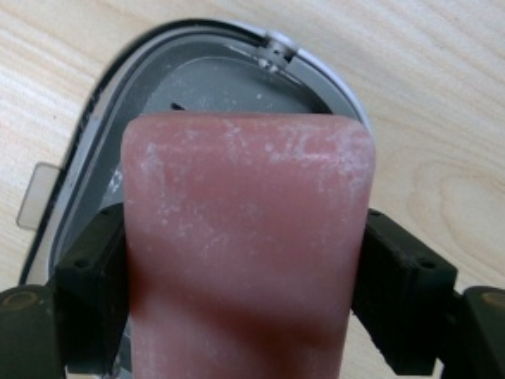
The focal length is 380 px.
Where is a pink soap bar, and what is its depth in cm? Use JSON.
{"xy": [247, 183], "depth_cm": 6.8}
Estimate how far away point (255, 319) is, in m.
0.08
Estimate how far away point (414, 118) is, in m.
0.15
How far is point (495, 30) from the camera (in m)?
0.14
